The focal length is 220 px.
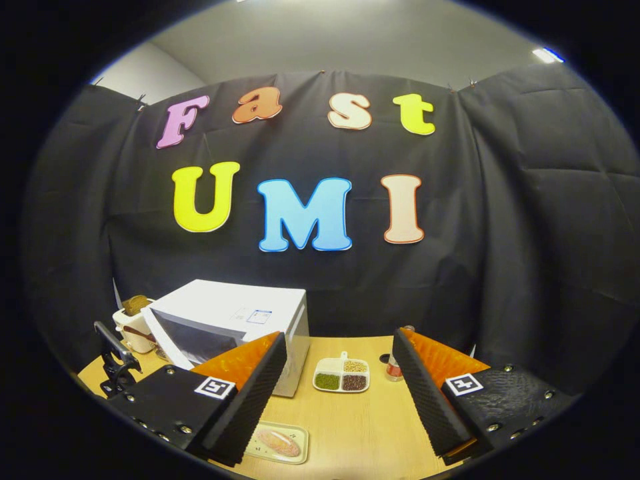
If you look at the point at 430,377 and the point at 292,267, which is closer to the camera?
the point at 430,377

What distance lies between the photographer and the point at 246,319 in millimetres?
417

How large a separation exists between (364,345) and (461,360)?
63.0 cm

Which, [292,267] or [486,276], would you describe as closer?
[486,276]

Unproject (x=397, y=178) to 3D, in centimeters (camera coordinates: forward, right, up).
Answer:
(69.5, 27.3, 25.2)

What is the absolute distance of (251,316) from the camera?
430 millimetres

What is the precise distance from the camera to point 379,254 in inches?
28.68

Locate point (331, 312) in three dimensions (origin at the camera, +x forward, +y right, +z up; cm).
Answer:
(76.3, 3.8, -31.0)

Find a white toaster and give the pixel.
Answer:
(141, 341)

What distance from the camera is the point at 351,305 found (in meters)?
0.753

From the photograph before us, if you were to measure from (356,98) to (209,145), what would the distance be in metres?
0.637

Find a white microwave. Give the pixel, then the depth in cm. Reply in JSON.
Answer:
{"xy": [255, 310], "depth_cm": 45.9}

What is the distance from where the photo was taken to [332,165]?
717mm

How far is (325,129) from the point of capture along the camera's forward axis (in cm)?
70.3

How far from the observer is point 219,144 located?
2.349ft

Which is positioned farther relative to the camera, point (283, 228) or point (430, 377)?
point (283, 228)

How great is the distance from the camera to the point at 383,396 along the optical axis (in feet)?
1.242

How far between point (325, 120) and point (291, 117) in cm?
13.5

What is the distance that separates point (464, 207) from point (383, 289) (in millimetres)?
456

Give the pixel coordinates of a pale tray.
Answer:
(277,441)
